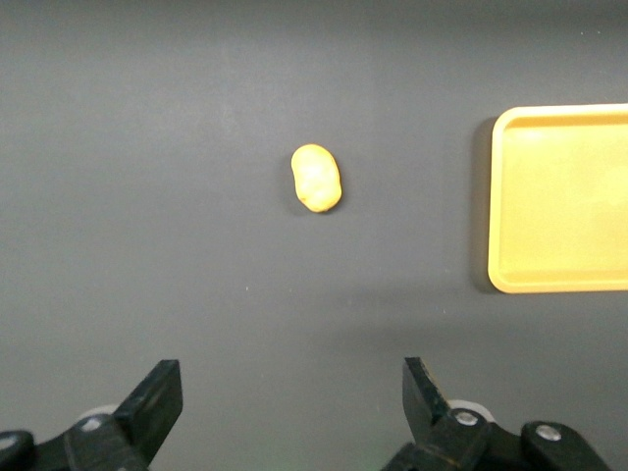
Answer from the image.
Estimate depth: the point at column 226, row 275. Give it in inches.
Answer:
23.0 in
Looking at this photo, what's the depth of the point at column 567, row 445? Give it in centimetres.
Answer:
9.2 cm
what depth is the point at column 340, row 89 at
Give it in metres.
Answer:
0.543 m
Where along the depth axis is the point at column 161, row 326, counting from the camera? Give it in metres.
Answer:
0.596 m
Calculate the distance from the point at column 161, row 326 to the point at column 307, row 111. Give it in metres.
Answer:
0.399 m
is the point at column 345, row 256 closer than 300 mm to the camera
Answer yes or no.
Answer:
No
